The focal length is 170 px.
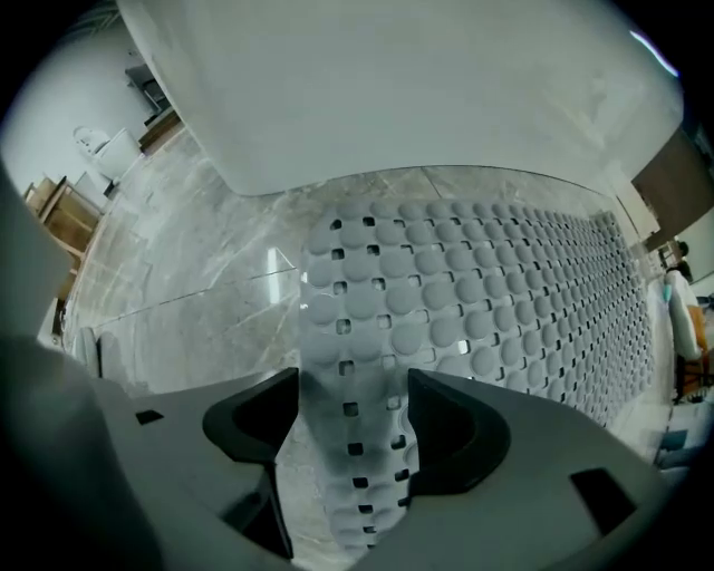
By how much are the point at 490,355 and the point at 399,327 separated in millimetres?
91

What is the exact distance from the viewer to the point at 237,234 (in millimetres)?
159

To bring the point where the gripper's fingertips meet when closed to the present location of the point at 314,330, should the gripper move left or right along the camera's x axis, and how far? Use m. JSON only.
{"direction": "left", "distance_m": 0.021}

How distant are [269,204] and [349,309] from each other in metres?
0.15

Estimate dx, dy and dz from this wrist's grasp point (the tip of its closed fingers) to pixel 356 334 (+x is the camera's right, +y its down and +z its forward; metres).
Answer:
(0.010, -0.019, 0.012)

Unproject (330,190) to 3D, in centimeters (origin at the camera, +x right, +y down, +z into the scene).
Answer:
(-2.4, -10.7, 17.3)

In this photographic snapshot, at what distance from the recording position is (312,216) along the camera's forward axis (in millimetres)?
160

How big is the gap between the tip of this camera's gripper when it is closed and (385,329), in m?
0.04

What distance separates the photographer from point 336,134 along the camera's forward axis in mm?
134

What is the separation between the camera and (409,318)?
0.12 meters

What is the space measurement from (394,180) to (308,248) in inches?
5.13

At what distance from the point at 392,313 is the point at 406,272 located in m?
0.04

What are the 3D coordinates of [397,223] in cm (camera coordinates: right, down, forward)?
(4.3, -5.9, 15.1)

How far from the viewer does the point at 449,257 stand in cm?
13.6

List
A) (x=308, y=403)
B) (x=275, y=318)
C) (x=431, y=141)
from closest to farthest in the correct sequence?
(x=308, y=403), (x=275, y=318), (x=431, y=141)

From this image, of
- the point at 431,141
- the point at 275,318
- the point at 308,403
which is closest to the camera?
the point at 308,403

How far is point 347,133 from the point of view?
135mm

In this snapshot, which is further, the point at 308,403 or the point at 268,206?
the point at 268,206

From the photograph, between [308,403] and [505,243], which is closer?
[308,403]

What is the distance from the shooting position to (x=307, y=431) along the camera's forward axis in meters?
0.10

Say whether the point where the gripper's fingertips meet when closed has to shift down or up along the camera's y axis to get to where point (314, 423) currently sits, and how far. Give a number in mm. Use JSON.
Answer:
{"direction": "down", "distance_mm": 42}

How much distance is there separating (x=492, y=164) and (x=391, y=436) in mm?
368

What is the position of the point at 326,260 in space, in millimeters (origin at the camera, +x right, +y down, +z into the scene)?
(-22, -22, 140)

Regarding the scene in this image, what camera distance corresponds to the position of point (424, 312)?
5.00 inches

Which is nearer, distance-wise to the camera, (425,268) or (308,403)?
(308,403)

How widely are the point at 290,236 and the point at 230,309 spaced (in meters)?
0.09

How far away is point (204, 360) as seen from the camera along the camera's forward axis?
116mm
